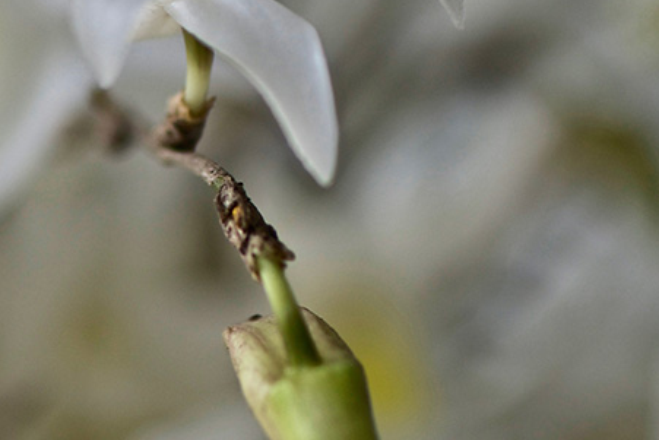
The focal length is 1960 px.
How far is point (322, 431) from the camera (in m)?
0.11
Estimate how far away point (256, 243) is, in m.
0.11
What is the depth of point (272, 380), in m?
0.11
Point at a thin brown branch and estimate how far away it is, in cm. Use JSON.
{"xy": [208, 171], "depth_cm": 12.0}
